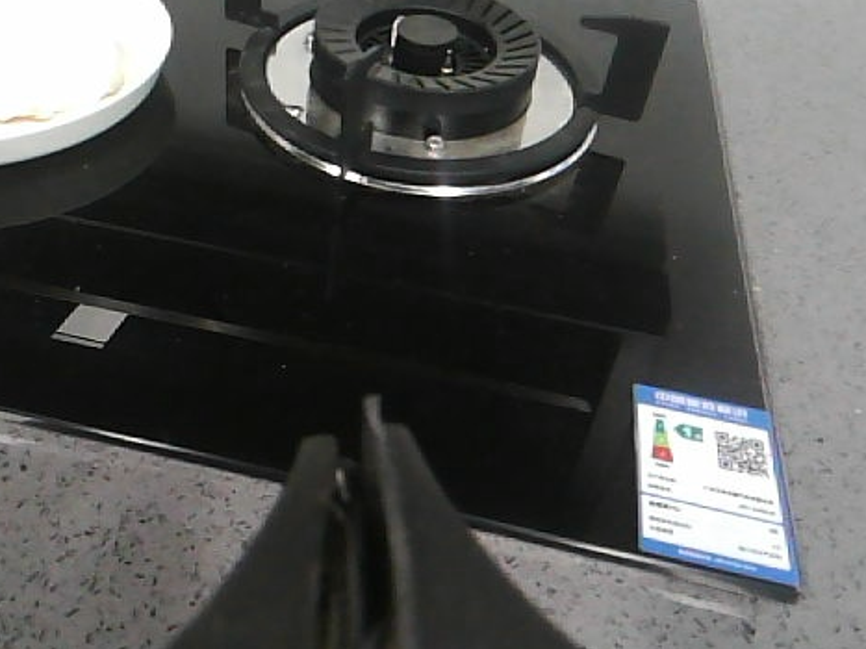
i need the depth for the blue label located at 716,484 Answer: 28.9 centimetres or so.
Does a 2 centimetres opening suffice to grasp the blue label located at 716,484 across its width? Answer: nope
